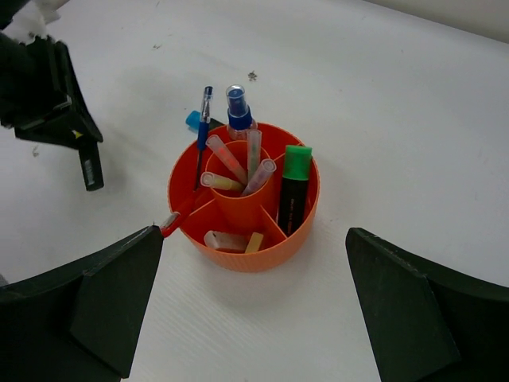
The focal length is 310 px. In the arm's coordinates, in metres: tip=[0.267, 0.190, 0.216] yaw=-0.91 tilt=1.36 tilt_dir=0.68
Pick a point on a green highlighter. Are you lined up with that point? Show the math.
Green highlighter: at (297, 155)
Going straight down, the gripper lands at: (272, 305)
Gap right in the picture ≈ 0.032 m
Gap up in the picture ≈ 0.122 m
Picture right, in the arm's axes = (cos(yaw), sin(yaw)) = (cos(-0.91), sin(-0.91)) = (0.614, -0.790)
Picture up, in the arm's axes = (-sin(yaw), cos(yaw)) = (0.790, 0.614)
Move = gap right · picture right + gap up · picture up = 0.032 · (0.614, -0.790) + 0.122 · (0.790, 0.614) = (0.116, 0.050) m
New position = tip + move = (0.267, 0.190) + (0.116, 0.050) = (0.383, 0.240) m
Distance to move = √(0.116² + 0.050²) = 0.126 m
Lined up (within 0.02 m)? 0.126 ≥ 0.02, so no
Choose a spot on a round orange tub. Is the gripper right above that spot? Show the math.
Round orange tub: at (219, 211)
Going straight down, the gripper lands at: (272, 305)
Gap right in the picture ≈ -0.047 m
Gap up in the picture ≈ 0.077 m
Picture right, in the arm's axes = (cos(yaw), sin(yaw)) = (cos(-0.91), sin(-0.91)) = (0.614, -0.790)
Picture up, in the arm's axes = (-sin(yaw), cos(yaw)) = (0.790, 0.614)
Move = gap right · picture right + gap up · picture up = -0.047 · (0.614, -0.790) + 0.077 · (0.790, 0.614) = (0.032, 0.084) m
New position = tip + move = (0.267, 0.190) + (0.032, 0.084) = (0.299, 0.274) m
Distance to move = √(0.032² + 0.084²) = 0.090 m
Lined up (within 0.02 m)? 0.090 ≥ 0.02, so no
